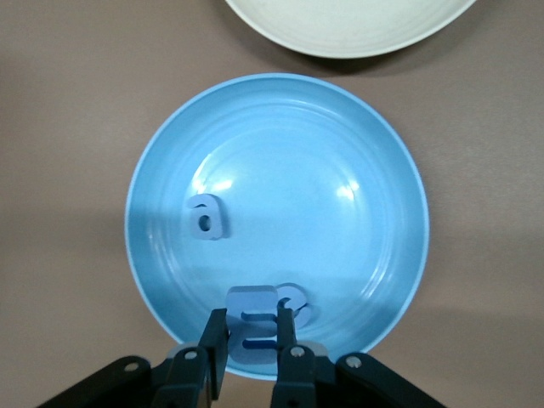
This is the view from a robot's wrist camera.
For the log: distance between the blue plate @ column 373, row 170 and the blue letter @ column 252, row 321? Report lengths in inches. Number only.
5.1
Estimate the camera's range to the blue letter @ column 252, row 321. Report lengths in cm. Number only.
14.9
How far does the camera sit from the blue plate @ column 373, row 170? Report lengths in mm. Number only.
220
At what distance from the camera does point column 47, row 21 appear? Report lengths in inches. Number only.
10.4
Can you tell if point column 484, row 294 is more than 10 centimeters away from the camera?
yes
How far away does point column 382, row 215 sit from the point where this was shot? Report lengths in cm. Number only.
22.1
